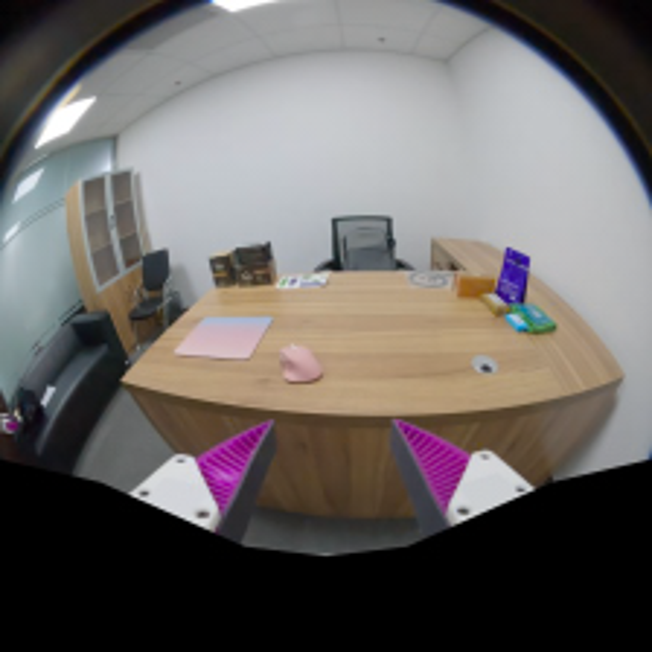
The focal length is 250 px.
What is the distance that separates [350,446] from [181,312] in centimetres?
260.0

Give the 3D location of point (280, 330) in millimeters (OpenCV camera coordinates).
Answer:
(-127, 14, 702)

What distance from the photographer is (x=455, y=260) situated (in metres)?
1.19

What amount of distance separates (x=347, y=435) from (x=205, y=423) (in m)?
0.35

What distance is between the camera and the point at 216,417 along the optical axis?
0.51 m

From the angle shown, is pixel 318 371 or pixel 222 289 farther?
pixel 222 289

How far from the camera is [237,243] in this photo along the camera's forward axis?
2.19m

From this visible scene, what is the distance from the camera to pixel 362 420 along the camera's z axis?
433 millimetres

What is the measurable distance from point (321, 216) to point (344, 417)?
187.9 centimetres

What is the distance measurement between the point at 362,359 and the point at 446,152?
1.97 m

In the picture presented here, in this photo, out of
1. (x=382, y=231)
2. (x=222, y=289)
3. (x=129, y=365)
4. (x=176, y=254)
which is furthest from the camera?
(x=176, y=254)

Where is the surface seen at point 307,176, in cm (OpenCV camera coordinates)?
(-15.7, -121.4, 181.6)

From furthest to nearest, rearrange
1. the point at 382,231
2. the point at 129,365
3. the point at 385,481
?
1. the point at 129,365
2. the point at 382,231
3. the point at 385,481

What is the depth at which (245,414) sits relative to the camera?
472mm

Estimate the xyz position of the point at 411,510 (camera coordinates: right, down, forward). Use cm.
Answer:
(33.0, 71.6, 74.2)

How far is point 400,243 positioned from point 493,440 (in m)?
1.82

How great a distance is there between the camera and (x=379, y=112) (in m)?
1.44

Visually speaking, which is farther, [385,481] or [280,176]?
[280,176]

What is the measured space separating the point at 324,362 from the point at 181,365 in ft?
1.24

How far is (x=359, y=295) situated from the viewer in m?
0.86

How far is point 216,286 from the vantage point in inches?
41.79

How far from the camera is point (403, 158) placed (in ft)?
5.34

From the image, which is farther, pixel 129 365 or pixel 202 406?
pixel 129 365
